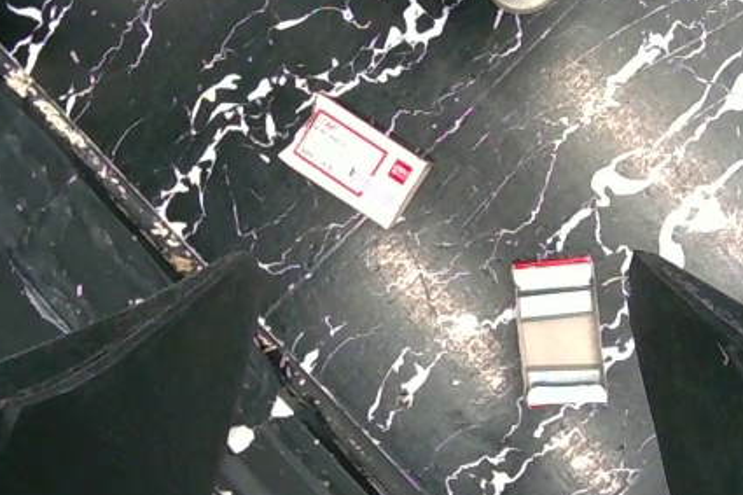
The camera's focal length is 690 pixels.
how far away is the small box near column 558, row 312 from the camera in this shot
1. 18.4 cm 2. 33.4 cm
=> 2.
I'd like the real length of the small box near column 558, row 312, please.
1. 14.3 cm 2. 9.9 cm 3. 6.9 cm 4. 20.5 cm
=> 3.
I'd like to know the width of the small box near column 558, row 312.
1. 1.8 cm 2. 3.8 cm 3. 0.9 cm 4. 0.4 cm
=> 2.
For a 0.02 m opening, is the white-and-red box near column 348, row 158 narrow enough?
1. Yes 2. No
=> 2.
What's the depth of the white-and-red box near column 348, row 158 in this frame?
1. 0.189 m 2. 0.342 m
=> 2.
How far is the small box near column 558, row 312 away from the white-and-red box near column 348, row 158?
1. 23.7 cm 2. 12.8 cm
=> 2.
